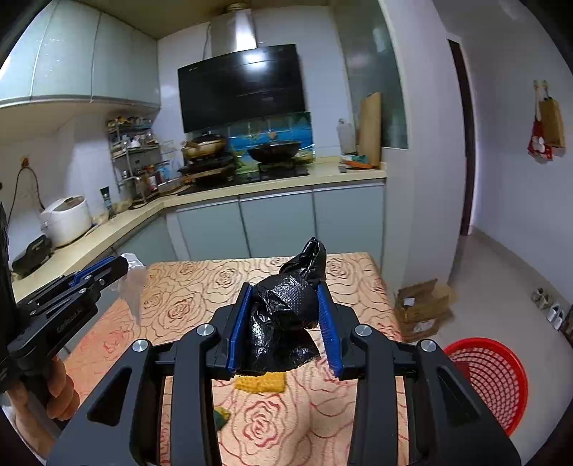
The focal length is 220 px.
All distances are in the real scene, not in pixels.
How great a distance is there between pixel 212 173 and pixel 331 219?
664 mm

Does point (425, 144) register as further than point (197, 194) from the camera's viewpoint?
No

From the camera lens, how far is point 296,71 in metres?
1.156

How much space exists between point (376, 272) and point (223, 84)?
56.59 inches

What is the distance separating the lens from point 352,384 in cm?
23.3

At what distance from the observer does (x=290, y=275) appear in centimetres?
11.7

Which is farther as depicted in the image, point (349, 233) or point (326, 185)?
point (349, 233)

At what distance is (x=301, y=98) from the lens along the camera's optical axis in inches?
49.11

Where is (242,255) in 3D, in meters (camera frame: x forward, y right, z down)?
(1.184, -0.230, 0.108)

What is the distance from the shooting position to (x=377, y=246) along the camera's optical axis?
1.167 meters

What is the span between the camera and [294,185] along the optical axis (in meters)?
1.040

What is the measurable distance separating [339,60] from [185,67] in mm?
1099

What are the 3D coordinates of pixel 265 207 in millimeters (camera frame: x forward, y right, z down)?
(1078, -92, -140)

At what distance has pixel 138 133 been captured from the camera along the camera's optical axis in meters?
1.190

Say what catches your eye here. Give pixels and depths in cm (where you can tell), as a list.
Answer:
- sponge (259, 383): 23.9 cm
- red basket (501, 376)
- black bag (286, 308): 10.3 cm

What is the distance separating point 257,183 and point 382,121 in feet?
2.336

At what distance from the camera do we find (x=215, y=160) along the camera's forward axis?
3.721 ft

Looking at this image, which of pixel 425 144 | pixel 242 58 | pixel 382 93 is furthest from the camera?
pixel 242 58
